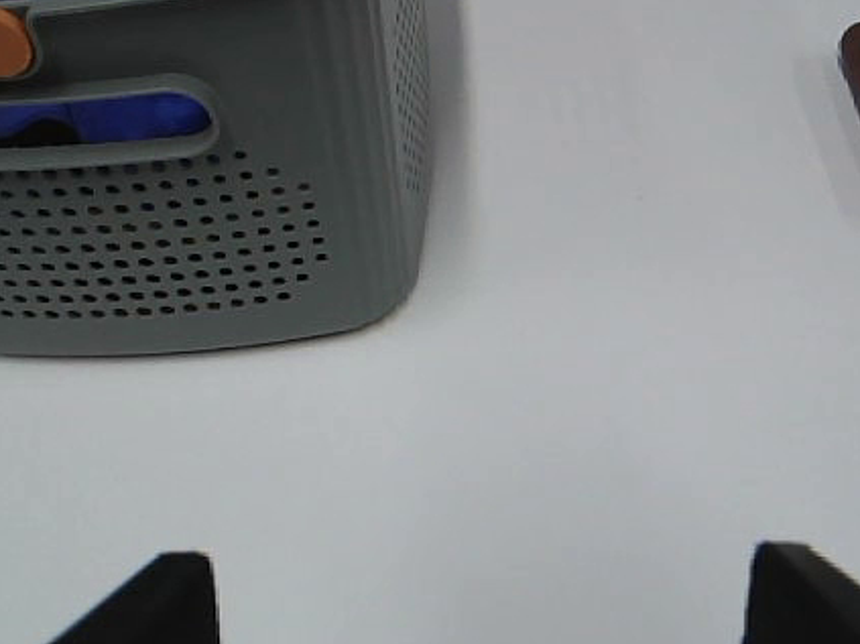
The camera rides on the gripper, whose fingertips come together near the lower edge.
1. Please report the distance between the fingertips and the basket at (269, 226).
32.0 centimeters
